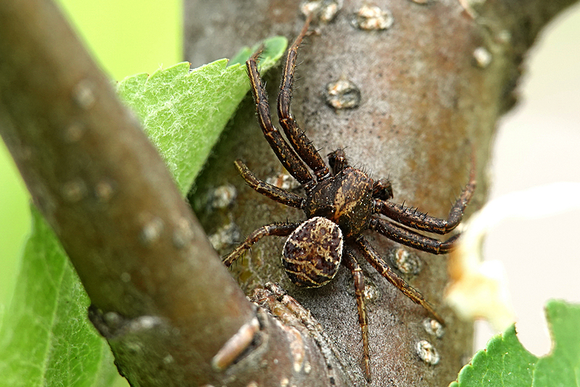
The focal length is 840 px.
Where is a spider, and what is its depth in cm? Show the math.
Pixel: (336, 206)
Edge pixels: (246, 61), (441, 322)
Size in the image = √((441 − 246)² + (322 − 61)²) = 326 px
Actual size ≈ 1.6 cm
Depth = focal length × actual size / size in the image = 840 × 1.6 / 326 = 4.1 cm
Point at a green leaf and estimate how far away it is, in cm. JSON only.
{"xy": [191, 106], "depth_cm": 3.6}
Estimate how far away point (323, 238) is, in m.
0.041
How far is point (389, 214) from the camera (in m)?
0.042
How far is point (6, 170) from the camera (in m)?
0.054
